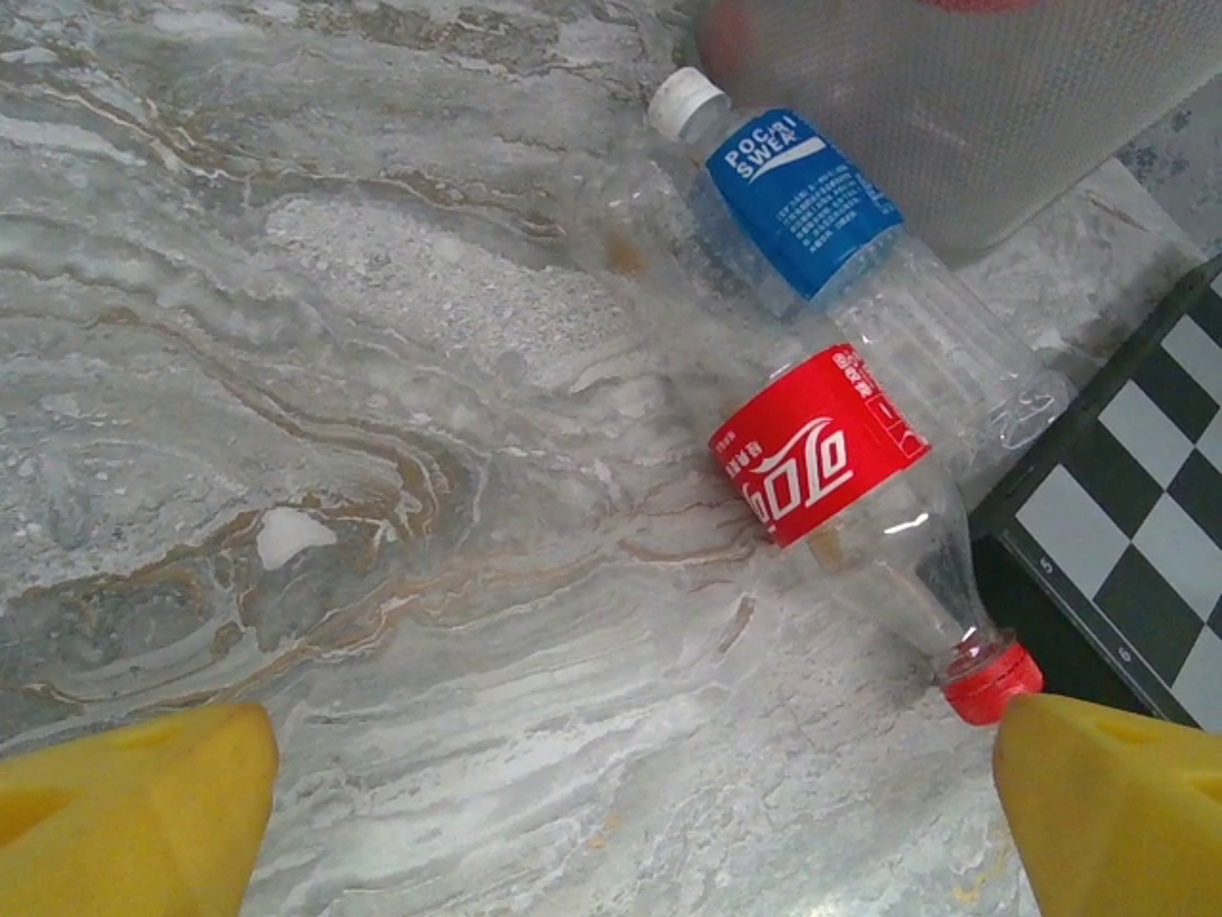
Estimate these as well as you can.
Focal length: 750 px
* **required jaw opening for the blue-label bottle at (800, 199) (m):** 0.05
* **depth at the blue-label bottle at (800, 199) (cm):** 29
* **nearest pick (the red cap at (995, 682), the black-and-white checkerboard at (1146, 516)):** red cap
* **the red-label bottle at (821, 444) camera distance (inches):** 9
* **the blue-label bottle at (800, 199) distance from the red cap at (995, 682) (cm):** 18
